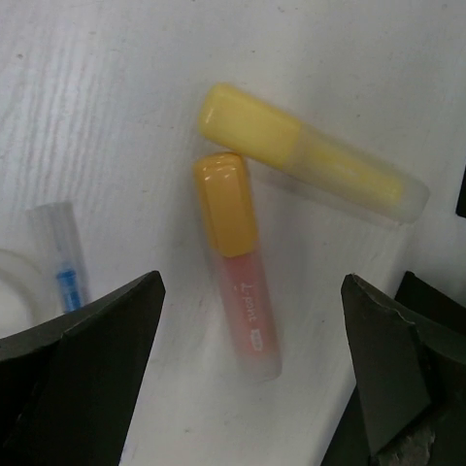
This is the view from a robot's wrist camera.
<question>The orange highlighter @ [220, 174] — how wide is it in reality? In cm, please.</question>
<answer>2.1 centimeters</answer>
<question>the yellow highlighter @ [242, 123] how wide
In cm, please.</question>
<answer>2.3 centimeters</answer>
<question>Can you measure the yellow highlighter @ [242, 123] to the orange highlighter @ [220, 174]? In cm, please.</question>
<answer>2.3 centimeters</answer>
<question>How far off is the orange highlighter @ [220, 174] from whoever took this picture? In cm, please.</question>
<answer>16.2 centimeters</answer>
